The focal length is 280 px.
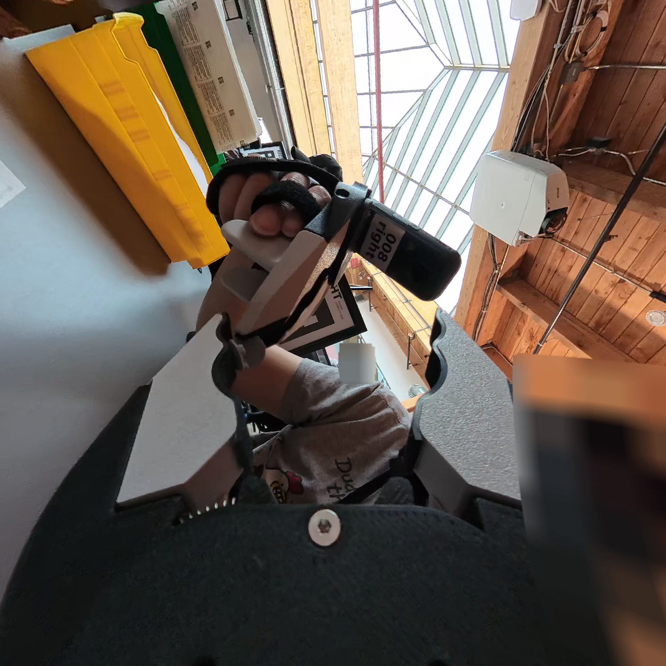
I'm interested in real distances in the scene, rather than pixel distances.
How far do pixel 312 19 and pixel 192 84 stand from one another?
21.109ft

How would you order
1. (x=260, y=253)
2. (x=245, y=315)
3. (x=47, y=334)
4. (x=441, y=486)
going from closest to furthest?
(x=441, y=486) < (x=245, y=315) < (x=260, y=253) < (x=47, y=334)

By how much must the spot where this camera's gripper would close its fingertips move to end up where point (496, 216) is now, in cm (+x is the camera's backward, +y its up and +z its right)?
(-205.1, 90.6, 129.3)

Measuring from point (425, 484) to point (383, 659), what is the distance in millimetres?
40

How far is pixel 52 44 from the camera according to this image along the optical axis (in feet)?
0.933

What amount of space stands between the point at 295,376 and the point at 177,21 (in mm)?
726

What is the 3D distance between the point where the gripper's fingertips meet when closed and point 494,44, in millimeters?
6593

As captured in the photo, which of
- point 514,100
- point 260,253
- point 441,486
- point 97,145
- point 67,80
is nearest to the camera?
point 441,486

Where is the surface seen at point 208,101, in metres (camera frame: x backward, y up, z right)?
(-0.598, 0.495, -0.265)

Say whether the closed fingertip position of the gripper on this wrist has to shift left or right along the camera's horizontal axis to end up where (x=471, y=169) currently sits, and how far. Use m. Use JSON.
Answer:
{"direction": "right", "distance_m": 2.331}

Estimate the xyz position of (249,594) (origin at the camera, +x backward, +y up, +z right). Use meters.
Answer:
(-0.043, -0.040, -0.013)

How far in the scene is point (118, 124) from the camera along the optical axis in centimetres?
34.0

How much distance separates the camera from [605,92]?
6.616 feet

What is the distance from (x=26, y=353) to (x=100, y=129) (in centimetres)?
31.3

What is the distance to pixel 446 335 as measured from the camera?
0.107m

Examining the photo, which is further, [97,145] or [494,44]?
[494,44]

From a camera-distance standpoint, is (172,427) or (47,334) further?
(47,334)

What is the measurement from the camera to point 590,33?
185.0cm

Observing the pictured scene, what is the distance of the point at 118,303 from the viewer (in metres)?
0.303

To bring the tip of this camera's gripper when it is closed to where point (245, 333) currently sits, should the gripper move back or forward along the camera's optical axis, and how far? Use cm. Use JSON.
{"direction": "back", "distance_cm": 3.6}

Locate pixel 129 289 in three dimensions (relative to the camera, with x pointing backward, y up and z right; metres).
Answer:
(-0.332, 0.051, -0.242)

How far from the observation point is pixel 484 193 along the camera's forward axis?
2.247m

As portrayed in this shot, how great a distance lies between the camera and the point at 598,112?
6.847ft

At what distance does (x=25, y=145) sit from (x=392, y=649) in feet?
1.338

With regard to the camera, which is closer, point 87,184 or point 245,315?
point 245,315

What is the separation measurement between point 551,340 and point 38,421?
3.940 m

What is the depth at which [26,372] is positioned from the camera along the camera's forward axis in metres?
0.183
